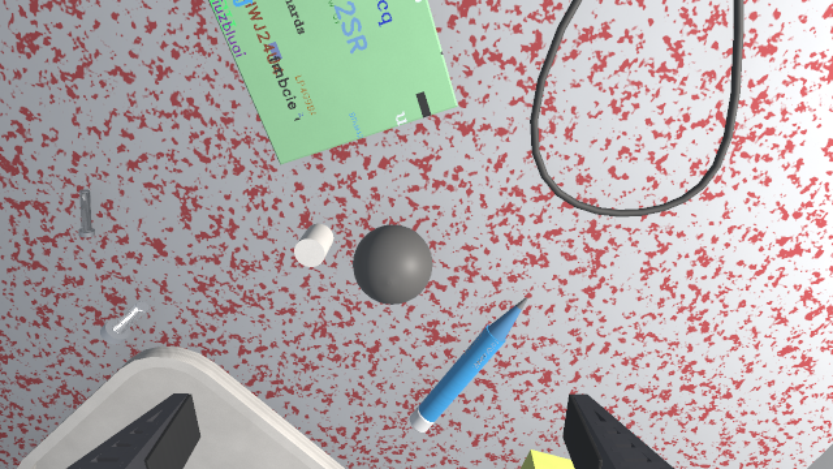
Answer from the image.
Guess how far the marker is from the lens. Roughly is fine. Reply in plain English.
=> Depth: 28 cm.
Robot self-check: advance 9 cm in gripper direction; still short of the point at <51, 253>?
=> yes
In the camera's picture, would you move the gripper up or down to point at the bolt at pixel <86, 215>? Reply in plain English.
=> Up in the wrist-cam view.
